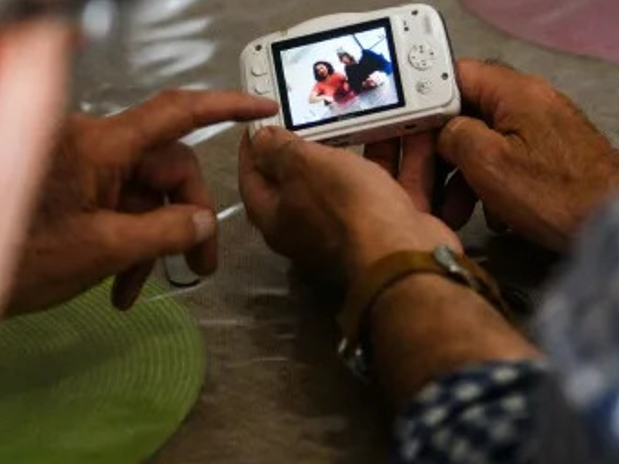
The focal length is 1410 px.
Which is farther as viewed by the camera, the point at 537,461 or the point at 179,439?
the point at 179,439

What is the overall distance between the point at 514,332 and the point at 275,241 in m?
0.17

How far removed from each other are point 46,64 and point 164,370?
0.29 metres

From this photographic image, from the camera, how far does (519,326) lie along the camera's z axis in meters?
0.73

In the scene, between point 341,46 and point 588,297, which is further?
point 341,46

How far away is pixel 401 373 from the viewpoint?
0.64 metres

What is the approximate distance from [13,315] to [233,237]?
149mm

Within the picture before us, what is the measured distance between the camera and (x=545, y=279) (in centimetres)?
77

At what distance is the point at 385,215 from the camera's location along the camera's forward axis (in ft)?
2.40

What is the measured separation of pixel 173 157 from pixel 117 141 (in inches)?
1.5

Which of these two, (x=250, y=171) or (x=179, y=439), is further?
(x=250, y=171)

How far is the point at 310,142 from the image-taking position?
0.79 metres

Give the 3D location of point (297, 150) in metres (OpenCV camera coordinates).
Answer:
(-0.01, -0.05, 0.78)

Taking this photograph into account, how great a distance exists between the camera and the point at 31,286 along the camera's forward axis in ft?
2.32

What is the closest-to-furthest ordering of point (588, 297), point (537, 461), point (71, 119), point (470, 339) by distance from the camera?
1. point (588, 297)
2. point (537, 461)
3. point (470, 339)
4. point (71, 119)

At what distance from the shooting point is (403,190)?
78 cm

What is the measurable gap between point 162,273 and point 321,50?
6.4 inches

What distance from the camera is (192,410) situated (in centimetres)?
69

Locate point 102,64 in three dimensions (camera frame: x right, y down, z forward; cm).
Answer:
(-15, -12, 103)

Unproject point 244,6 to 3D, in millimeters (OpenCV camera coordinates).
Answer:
(-50, -176, 1098)

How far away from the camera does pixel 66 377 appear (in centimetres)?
71

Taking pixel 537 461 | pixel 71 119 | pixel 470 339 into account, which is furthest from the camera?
pixel 71 119

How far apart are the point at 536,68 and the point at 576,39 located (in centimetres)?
5
